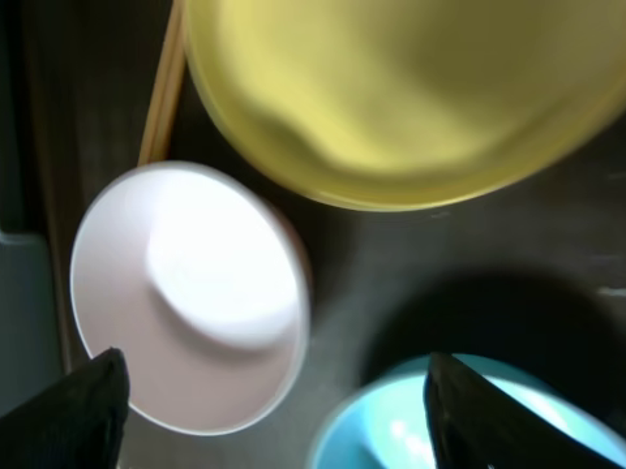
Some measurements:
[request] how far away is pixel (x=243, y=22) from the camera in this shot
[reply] ~0.198 metres.
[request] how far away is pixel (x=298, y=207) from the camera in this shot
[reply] ~0.207 metres.
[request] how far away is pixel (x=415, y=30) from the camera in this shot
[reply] ~0.182 metres.
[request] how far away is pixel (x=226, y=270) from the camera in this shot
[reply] ~0.220 metres.
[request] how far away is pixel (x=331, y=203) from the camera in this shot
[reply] ~0.187 metres.
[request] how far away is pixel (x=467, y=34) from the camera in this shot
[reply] ~0.177 metres.
